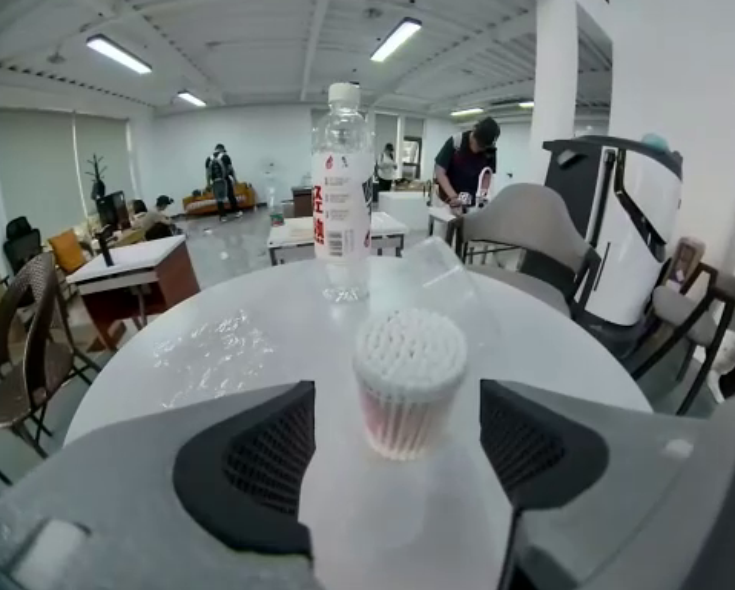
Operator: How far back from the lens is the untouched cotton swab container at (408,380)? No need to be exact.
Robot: 8 centimeters
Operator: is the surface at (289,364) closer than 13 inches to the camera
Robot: yes
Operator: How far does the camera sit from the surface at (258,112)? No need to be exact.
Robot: 427 centimeters
